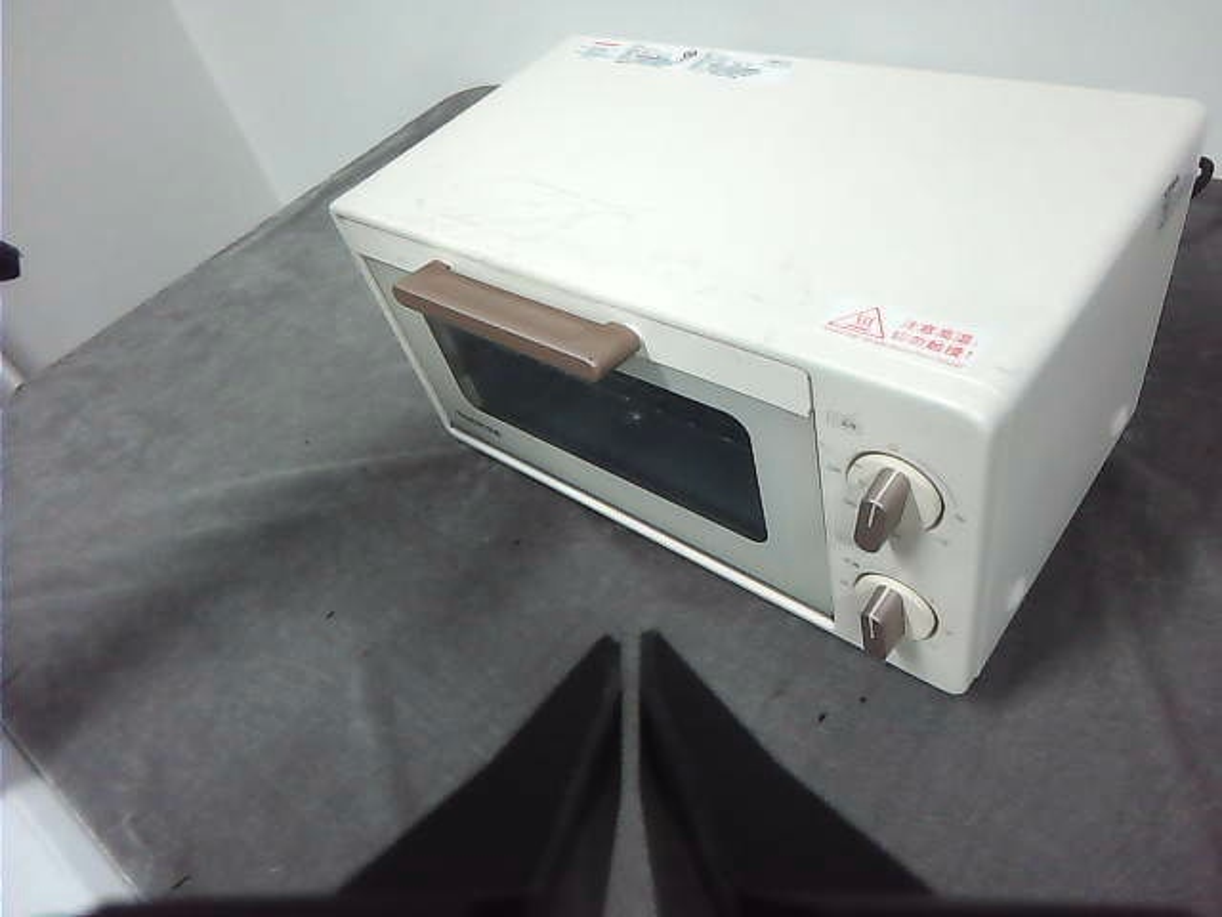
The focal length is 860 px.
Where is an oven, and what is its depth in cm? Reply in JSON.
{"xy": [802, 249], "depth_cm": 34.4}
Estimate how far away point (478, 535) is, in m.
0.557
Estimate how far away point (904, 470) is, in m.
0.303
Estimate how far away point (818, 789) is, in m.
0.400
